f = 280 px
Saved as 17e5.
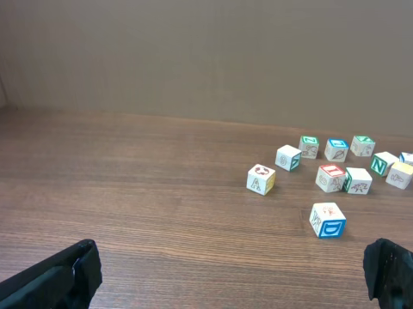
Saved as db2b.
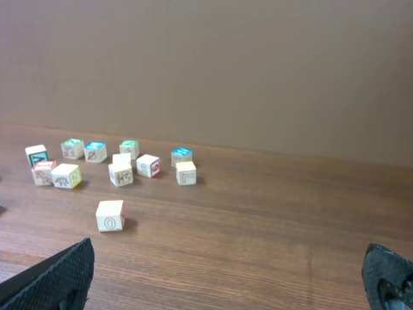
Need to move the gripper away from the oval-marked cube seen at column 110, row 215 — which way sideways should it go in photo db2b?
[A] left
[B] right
B
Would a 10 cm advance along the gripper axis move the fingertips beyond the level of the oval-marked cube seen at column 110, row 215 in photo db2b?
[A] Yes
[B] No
B
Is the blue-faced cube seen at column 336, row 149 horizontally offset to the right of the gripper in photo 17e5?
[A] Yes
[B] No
A
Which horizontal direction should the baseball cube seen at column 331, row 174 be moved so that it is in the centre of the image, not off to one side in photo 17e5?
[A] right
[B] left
B
